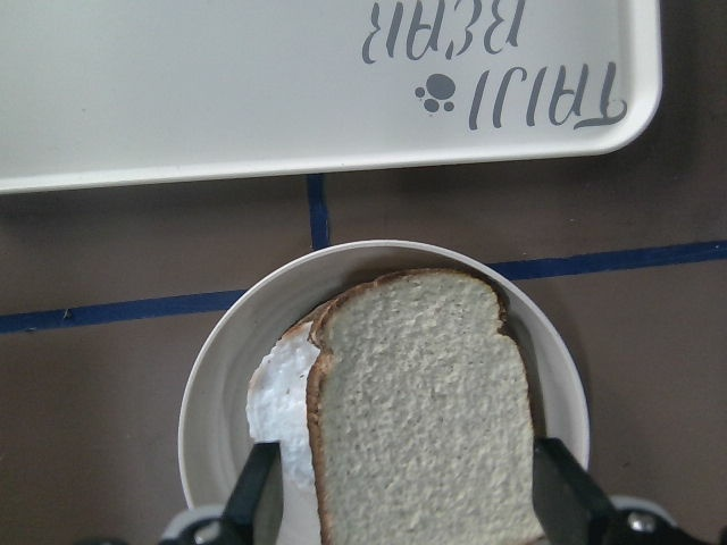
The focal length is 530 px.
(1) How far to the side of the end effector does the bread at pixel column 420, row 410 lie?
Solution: Right 1.2 cm
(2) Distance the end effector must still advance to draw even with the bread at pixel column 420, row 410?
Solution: 7.5 cm
